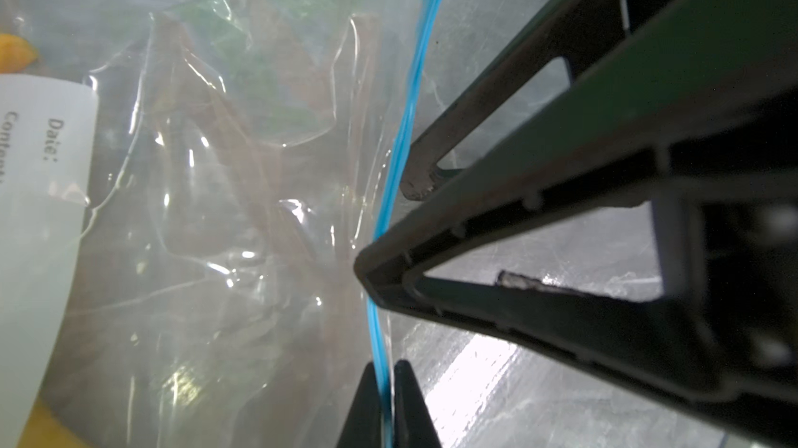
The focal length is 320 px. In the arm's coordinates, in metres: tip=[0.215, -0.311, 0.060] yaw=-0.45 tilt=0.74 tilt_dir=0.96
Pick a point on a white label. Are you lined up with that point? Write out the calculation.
White label: pixel (17, 121)
Where the gripper would land if lowered vertically: (376, 349)
Gap right in the image: about -0.119 m
Gap up in the image: about 0.072 m
Image right, in the arm's axes = (cos(yaw), sin(yaw)) = (cos(-0.45), sin(-0.45)) = (0.900, -0.435)
Image up, in the arm's axes = (-sin(yaw), cos(yaw)) = (0.435, 0.900)
Move = gap right * image right + gap up * image up = -0.119 * (0.900, -0.435) + 0.072 * (0.435, 0.900) = (-0.076, 0.117) m
New position = tip + move = (0.215, -0.311) + (-0.076, 0.117) = (0.139, -0.194) m
Length of the move = sqrt((-0.076)^2 + 0.117^2) = 0.140 m
Lined up (within 0.02 m)? 0.140 >= 0.02, so no
